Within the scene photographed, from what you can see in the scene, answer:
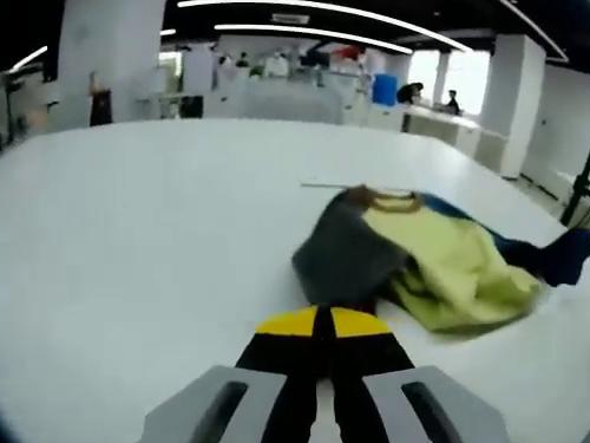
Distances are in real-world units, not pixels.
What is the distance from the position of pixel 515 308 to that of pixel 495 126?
14.059 ft

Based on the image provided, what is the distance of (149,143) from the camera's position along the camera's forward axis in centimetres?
66.0

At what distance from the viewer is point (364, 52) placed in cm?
488.1

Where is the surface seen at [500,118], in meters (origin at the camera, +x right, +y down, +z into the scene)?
(3.221, -1.586, 2.709)

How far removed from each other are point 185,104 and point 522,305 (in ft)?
9.070

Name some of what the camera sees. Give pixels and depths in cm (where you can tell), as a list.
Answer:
- dark grey sleeve (341, 261)
- brown collar (388, 199): 43.7 cm
- garment (430, 261)
- blue sleeve (548, 255)
- white bench (111, 232): 31.9 cm

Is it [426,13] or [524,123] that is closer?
[524,123]

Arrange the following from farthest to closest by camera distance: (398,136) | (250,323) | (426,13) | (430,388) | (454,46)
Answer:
(454,46)
(426,13)
(398,136)
(250,323)
(430,388)

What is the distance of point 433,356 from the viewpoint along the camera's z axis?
0.614 feet

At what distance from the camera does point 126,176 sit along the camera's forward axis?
1.538 feet

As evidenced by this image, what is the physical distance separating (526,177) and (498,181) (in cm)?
426.3

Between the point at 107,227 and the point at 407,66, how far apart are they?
269.29 inches

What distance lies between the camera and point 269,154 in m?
0.610

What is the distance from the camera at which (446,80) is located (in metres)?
4.300

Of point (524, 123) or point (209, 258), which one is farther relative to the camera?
point (524, 123)

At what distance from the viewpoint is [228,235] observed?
0.334 m

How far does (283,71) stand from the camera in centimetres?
501.6

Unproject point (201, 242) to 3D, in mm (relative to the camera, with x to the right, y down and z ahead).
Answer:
(-126, 30, 320)
